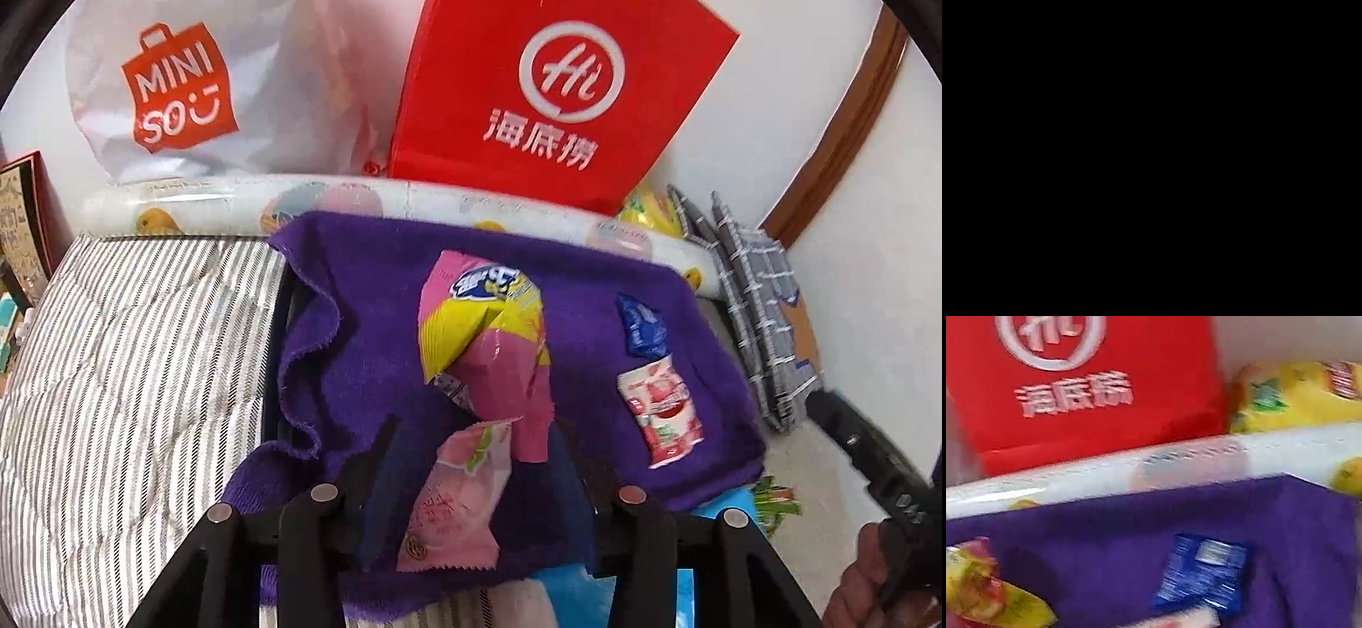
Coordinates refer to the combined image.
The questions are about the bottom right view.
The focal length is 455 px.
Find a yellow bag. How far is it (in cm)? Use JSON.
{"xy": [1310, 397], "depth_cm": 36.6}
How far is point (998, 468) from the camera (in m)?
0.381
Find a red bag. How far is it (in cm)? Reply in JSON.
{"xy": [1059, 316], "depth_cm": 29.0}
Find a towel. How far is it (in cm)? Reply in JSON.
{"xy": [1295, 551], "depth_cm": 26.4}
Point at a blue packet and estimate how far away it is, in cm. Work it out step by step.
Position in the image: (1203, 573)
Opposite edges: (1164, 571), (1243, 586)
Size in the image = √((1243 − 1164)² + (586 − 571)²) = 80 px
Actual size ≈ 4.9 cm
Depth = focal length × actual size / size in the image = 455 × 4.9 / 80 = 27.9 cm
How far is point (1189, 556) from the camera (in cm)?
28.0
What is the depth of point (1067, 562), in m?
0.311
